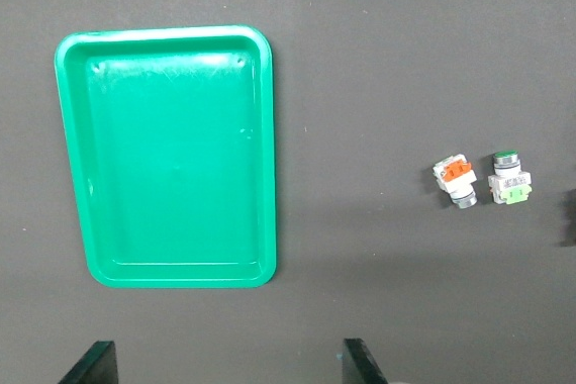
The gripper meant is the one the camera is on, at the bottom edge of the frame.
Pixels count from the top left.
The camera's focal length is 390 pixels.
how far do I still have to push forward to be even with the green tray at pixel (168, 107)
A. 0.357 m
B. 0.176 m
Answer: A.
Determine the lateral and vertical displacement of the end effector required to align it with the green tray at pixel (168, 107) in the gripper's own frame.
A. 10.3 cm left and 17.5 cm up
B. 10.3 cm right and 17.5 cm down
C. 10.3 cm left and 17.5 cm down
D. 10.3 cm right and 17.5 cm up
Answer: A.
